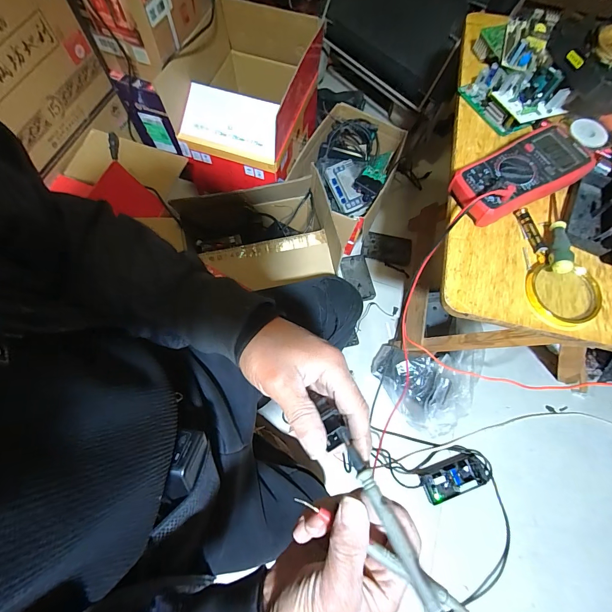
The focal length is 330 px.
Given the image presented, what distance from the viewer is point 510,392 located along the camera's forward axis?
36.37 inches

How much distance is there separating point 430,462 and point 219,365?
64.7 cm

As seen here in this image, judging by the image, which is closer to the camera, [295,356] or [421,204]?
[295,356]

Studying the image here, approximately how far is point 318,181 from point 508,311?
1.474 ft

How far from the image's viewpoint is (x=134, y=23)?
745 millimetres

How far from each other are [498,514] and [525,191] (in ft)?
2.743

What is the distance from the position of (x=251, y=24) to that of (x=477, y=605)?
1.552 m

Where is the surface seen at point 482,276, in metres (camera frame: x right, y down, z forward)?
(0.241, -0.040, 0.451)

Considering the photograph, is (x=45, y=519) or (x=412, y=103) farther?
(x=412, y=103)

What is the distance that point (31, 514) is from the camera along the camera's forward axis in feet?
0.583

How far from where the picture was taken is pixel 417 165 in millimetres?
1220

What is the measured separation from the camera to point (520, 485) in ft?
2.794

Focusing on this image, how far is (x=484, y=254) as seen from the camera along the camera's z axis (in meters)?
0.463

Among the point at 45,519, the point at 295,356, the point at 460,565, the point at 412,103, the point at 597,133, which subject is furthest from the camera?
the point at 412,103

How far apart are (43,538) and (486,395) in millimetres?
987

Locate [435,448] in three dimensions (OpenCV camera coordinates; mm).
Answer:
(343, 377, 869)

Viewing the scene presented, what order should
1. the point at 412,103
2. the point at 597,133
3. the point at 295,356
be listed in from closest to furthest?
1. the point at 295,356
2. the point at 597,133
3. the point at 412,103

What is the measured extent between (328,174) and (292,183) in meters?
0.326

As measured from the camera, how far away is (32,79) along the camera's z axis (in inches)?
26.99

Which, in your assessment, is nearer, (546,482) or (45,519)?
(45,519)

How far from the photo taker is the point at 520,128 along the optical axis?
0.533 m

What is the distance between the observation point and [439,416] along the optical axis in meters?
0.809

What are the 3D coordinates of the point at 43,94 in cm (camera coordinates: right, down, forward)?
(-57.0, -45.8, 71.5)
